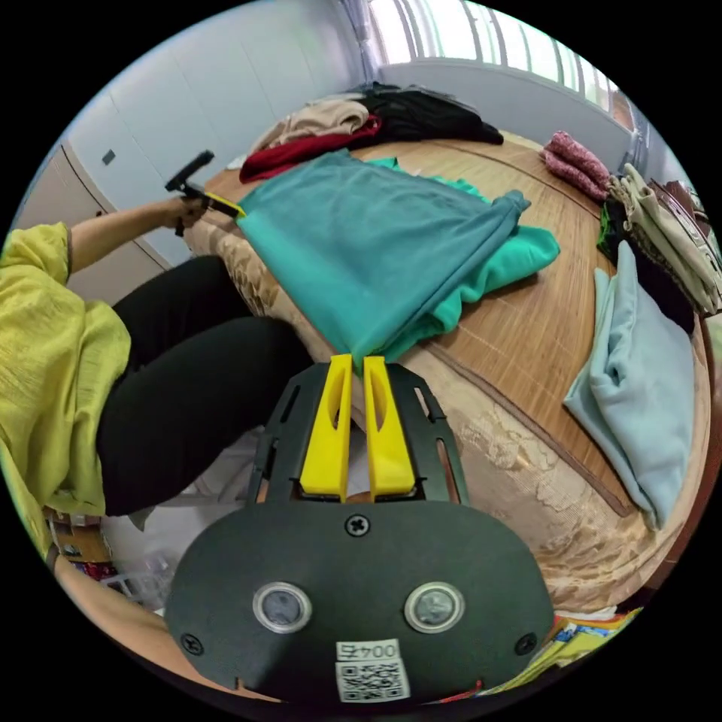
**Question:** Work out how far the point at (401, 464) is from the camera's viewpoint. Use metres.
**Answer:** 0.065 metres

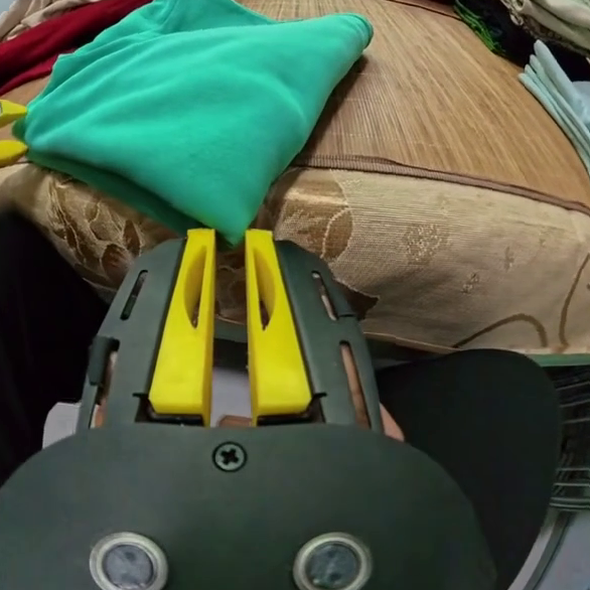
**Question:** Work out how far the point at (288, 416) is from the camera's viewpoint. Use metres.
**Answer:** 0.069 metres

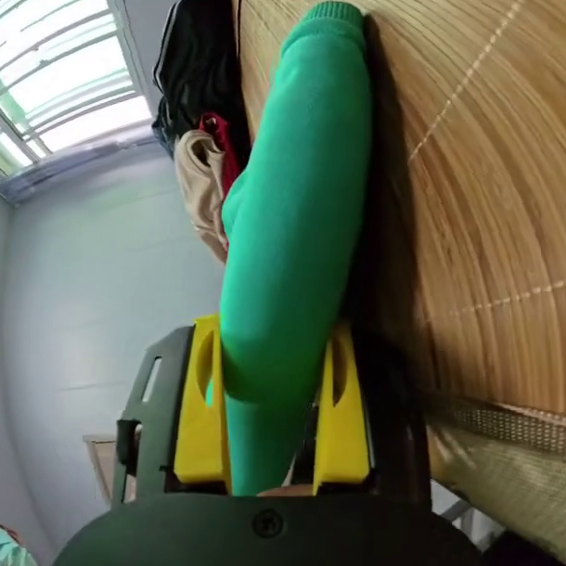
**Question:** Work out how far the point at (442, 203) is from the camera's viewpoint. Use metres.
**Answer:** 0.118 metres

